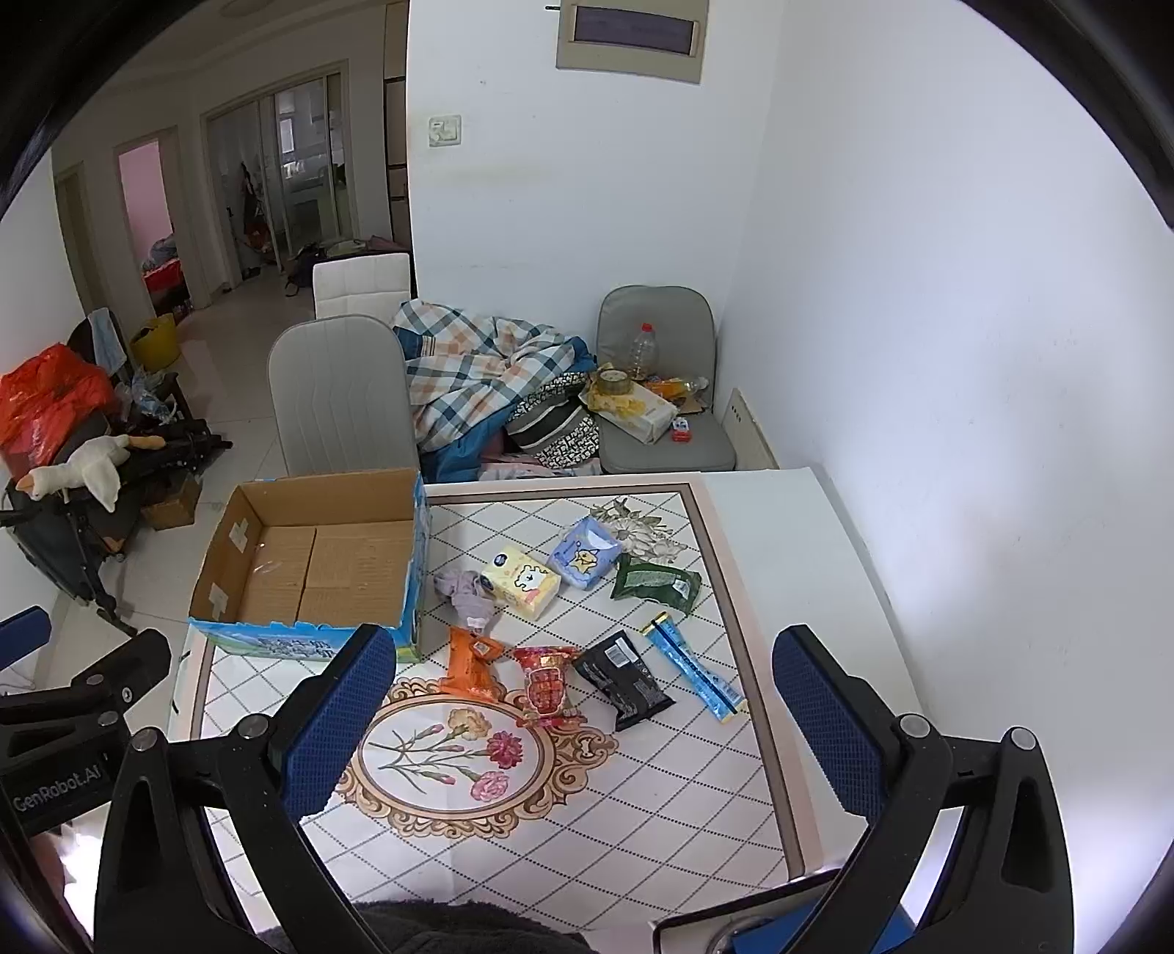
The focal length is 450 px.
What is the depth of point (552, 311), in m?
1.29
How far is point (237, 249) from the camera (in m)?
3.12
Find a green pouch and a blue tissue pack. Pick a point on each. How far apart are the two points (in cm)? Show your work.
Green pouch: pixel (654, 585), depth ≈ 66.3 cm
Blue tissue pack: pixel (585, 552), depth ≈ 66.6 cm
Offset in the image plane ≈ 11.6 cm
Depth offset = 66.6 - 66.3 = 0.3 cm
Distance = √(offset in the image plane² + depth offset²) = √(11.6² + 0.3²) = 11.6 cm
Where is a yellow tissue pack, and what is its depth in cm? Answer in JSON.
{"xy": [522, 582], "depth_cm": 62.6}
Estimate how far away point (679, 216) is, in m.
1.07
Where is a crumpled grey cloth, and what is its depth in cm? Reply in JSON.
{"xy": [465, 591], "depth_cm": 62.2}
